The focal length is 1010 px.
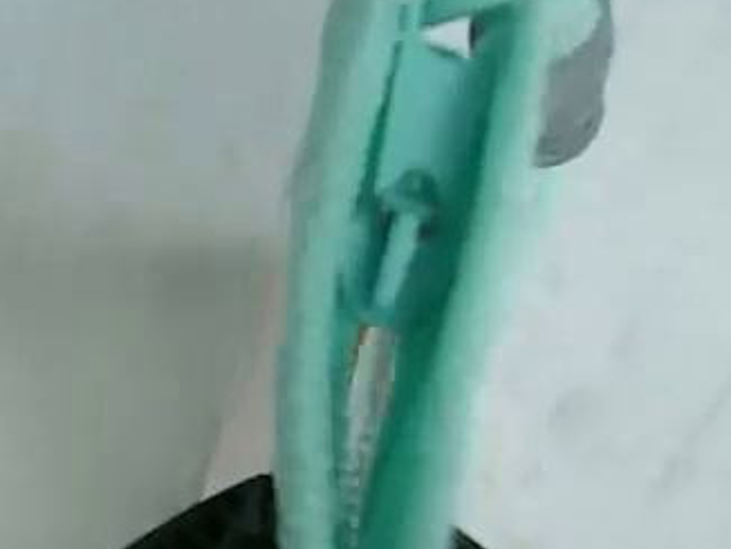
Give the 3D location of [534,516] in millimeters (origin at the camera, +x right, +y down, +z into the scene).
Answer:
(45, 64, 265)

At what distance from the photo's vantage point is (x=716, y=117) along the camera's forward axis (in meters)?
0.272

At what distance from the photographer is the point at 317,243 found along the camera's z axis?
103 millimetres

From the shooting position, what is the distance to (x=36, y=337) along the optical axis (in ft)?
0.887

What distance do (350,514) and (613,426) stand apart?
173mm

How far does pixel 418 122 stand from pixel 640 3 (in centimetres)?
19.1

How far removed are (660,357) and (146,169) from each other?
0.478 ft

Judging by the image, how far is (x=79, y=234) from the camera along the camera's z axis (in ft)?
0.893

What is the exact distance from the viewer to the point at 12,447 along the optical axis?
0.268 m

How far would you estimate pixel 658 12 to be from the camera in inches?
10.78

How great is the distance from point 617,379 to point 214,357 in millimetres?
108

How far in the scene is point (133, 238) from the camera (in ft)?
0.893

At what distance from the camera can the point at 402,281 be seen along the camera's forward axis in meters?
0.103

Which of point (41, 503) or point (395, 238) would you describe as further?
point (41, 503)

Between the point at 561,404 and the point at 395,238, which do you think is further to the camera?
the point at 561,404

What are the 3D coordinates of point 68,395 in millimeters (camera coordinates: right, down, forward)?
(-80, 33, 270)

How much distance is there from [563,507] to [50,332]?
0.145 m

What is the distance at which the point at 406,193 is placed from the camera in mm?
103

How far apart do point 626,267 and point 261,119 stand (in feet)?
0.344

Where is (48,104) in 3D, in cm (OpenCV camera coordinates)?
(-8.5, -4.6, 27.4)

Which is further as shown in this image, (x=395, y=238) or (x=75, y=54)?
(x=75, y=54)
